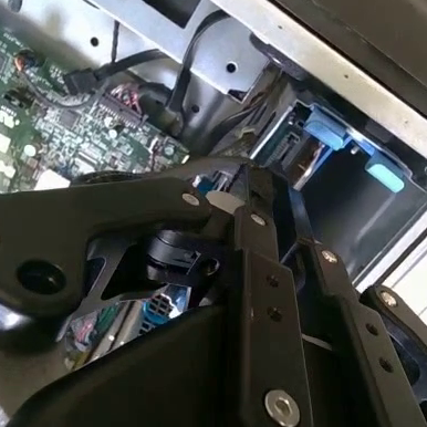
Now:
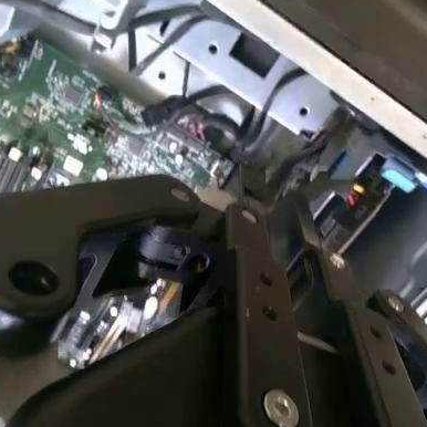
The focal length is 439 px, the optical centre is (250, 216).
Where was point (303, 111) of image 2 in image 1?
[230, 67]
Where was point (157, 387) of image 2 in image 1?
on the gripper
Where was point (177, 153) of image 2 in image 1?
[112, 127]
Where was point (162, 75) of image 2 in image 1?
[94, 40]
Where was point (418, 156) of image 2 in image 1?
[349, 108]
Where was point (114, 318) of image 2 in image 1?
hidden
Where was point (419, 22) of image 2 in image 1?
out of view
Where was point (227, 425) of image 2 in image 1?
on the gripper
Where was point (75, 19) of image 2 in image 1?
out of view
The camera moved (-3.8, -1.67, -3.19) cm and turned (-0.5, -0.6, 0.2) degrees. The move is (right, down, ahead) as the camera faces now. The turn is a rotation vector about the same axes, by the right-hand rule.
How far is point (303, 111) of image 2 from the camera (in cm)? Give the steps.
In image 1: (230, 67)
Lens distortion: small
Corrected for the turn = (230, 67) rotated by (0.5, 0.6, -0.2) degrees = (234, 63)
Shift in x = 234 - 303 = -69 px
Pixels from centre = 234 - 250 = -16 px
Depth = (focal length · move right - pixels from centre · move ahead) / shift = (439 · (-3.8) - (-16) · (-3.19)) / (-69) = (-1668.2 - 51.04) / (-69) = -1719.24 / (-69) = 24.9 cm
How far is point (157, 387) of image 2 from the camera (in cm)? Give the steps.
In image 1: it moves with the camera, so can't triangulate
Depth by eye ≈ 6.6 cm
